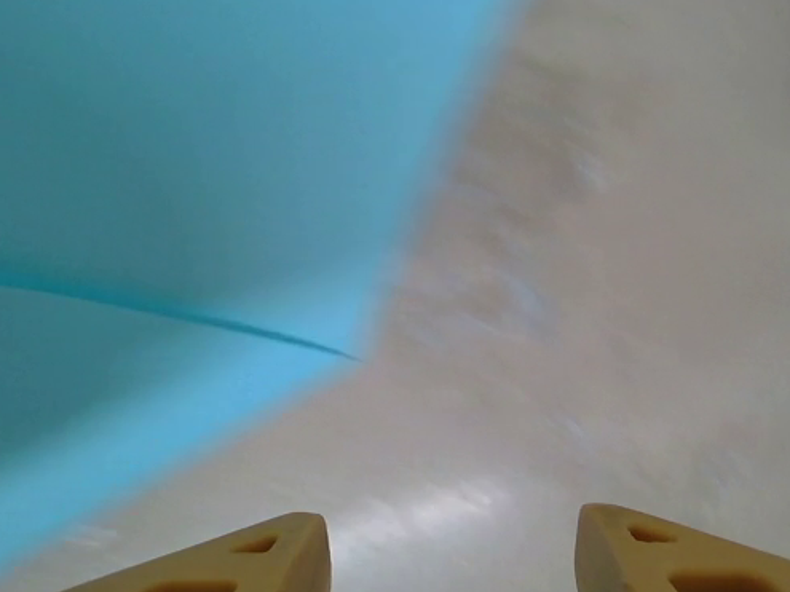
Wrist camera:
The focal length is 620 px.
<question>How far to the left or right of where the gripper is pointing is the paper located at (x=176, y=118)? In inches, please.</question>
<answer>Left by 2.2 in</answer>
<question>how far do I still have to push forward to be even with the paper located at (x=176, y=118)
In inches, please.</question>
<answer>2.4 in</answer>
